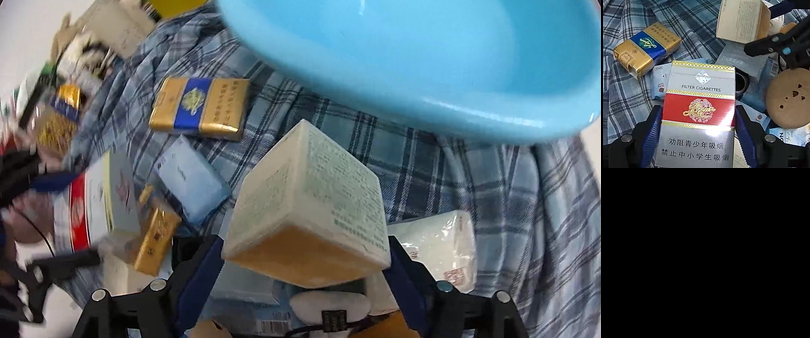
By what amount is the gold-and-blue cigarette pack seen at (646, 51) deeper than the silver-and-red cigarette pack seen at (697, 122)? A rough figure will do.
70mm
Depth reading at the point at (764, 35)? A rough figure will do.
178mm
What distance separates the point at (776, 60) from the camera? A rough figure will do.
207mm
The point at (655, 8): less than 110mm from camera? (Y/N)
N
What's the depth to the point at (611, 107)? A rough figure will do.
167mm
